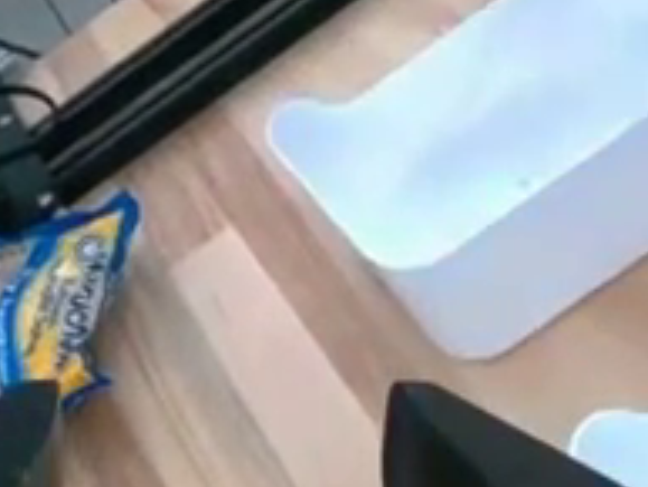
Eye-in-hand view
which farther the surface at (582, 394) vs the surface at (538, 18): the surface at (538, 18)
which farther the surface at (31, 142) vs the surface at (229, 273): the surface at (31, 142)
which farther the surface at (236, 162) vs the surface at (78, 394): the surface at (236, 162)
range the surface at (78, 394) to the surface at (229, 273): 10.8 cm
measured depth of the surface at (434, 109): 57.5 cm
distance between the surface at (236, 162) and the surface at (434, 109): 12.9 cm
